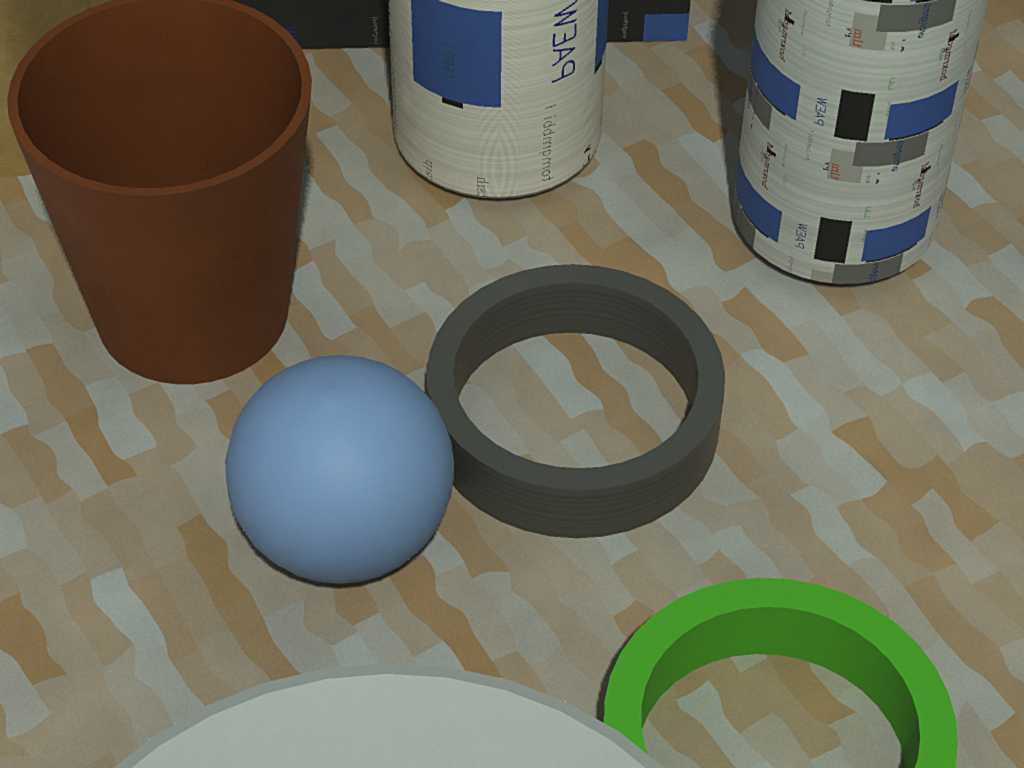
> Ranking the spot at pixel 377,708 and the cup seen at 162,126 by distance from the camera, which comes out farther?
The cup seen at 162,126
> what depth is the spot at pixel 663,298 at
703 millimetres
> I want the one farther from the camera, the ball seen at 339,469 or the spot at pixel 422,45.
The spot at pixel 422,45
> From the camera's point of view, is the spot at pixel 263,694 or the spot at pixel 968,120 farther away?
The spot at pixel 968,120
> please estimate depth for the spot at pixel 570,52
721 millimetres
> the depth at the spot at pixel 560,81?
728 millimetres
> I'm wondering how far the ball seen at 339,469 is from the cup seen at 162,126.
161 millimetres
